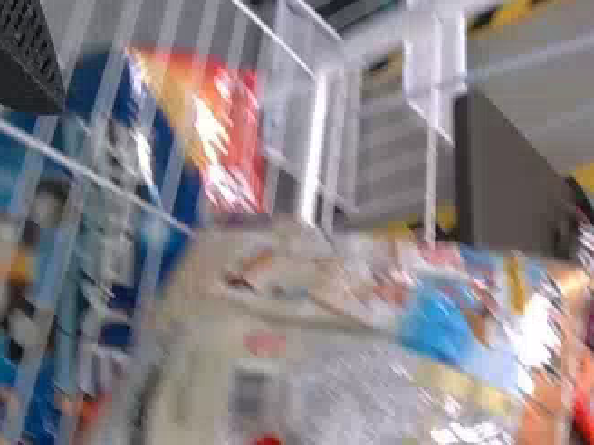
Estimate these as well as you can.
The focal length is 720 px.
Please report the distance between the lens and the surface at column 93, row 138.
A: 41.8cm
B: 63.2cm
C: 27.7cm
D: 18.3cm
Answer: A
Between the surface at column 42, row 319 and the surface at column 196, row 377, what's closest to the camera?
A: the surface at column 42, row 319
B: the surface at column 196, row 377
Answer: B
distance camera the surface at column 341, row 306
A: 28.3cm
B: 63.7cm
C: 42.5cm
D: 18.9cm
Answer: A
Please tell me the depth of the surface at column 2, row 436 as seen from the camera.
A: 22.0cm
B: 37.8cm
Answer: B
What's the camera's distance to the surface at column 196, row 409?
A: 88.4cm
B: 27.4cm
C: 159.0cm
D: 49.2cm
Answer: B
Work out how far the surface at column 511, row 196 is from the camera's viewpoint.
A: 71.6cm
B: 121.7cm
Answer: B
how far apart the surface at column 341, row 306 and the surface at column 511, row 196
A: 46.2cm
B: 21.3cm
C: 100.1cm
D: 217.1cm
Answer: C
